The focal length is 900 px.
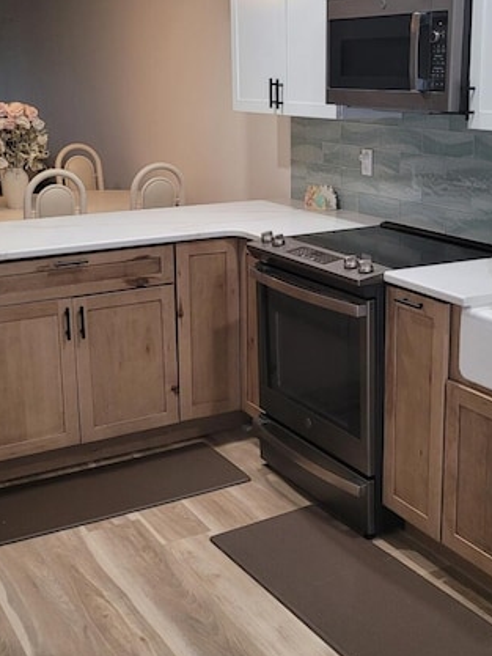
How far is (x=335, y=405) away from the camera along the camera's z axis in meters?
3.13

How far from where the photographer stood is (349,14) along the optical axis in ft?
10.6

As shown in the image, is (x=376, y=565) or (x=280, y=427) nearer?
(x=376, y=565)

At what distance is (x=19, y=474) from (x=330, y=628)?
152cm

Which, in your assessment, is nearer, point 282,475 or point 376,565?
point 376,565

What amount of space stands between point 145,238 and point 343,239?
771mm

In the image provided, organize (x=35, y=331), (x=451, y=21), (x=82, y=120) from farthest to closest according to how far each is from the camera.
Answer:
(x=82, y=120) → (x=35, y=331) → (x=451, y=21)

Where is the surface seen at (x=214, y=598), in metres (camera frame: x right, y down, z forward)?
(-0.09, 0.80, 2.77)

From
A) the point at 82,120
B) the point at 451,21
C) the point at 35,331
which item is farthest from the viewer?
the point at 82,120

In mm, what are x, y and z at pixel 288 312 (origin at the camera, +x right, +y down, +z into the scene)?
(157, -61, 3316)

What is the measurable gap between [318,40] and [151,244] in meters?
1.05

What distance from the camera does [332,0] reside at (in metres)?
3.31

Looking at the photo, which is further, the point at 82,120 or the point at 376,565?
the point at 82,120

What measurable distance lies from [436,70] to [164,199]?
2.29 m

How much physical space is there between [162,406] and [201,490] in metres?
0.44

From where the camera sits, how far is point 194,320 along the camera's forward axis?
373 cm

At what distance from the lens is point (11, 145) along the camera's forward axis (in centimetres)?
508

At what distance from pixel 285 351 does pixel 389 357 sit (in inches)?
23.2

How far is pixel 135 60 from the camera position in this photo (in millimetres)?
6104

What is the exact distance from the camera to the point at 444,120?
333 cm

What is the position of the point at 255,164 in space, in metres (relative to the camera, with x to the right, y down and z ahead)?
(0.05, -0.88, 4.82)

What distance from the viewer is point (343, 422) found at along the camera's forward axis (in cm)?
309

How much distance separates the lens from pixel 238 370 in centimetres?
387
